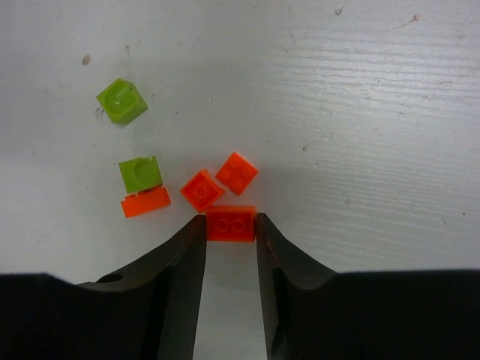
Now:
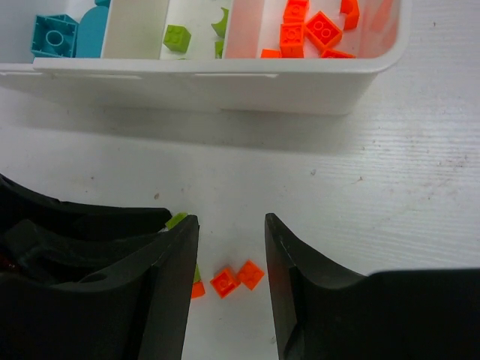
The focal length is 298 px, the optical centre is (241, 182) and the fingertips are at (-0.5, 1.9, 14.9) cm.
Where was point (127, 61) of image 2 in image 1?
out of view
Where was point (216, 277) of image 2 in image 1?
[189, 183]
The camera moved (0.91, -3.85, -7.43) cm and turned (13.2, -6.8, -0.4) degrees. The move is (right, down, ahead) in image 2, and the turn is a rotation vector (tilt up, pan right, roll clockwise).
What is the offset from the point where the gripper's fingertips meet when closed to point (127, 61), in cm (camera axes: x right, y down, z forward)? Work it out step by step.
Same point in image 1: out of view, so can't triangulate
Depth by eye ≈ 15.4 cm
Right of the camera = (x − centre x) × depth / focal length = (127 − 241) × 15.4 / 298 = -5.9 cm
Down from the camera = (y − centre y) × depth / focal length = (61 − 182) × 15.4 / 298 = -6.3 cm
From the fingertips = (right, down, depth) − fingertips = (-5.9, -6.3, 15.4) − (-0.5, 1.9, 14.9) = (-5.4, -8.2, 0.5) cm
Between the fingers? no
